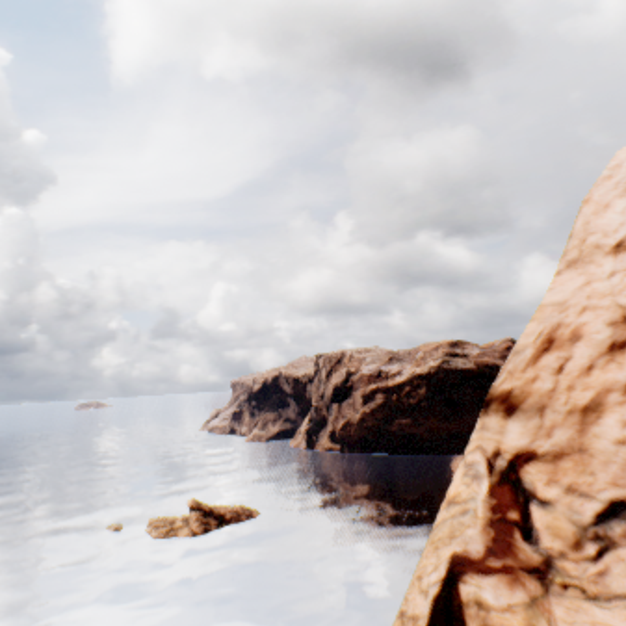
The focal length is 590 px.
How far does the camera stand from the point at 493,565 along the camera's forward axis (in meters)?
29.7

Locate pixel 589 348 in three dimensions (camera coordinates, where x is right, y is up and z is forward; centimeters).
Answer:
(1552, -163, 3519)

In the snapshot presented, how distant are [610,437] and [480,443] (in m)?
7.08

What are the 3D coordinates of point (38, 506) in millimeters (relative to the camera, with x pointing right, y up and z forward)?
(-30660, -20705, 68215)

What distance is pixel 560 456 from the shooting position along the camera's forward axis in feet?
113

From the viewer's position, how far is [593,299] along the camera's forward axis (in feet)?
119

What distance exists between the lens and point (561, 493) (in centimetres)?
3360

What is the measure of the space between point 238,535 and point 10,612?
18543 mm

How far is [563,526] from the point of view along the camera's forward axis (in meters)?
33.0

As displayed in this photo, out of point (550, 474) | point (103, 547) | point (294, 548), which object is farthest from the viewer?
point (103, 547)

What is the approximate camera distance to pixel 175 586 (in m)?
40.9

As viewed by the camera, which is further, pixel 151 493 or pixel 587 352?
pixel 151 493

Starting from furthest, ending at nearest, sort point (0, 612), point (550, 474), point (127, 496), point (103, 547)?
point (127, 496) > point (103, 547) > point (0, 612) > point (550, 474)

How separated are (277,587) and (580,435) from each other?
66.9 ft

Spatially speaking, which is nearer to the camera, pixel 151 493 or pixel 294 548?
pixel 294 548

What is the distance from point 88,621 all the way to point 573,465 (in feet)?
92.0

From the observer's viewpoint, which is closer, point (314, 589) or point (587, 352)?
point (587, 352)

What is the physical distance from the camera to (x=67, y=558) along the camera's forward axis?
1899 inches

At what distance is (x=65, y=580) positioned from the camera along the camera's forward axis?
141ft

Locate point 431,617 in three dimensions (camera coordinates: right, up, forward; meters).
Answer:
(5.04, -12.89, 28.57)

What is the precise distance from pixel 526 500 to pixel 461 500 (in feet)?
12.0

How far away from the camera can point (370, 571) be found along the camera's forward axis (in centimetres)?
4203

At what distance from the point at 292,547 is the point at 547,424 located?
2258 centimetres
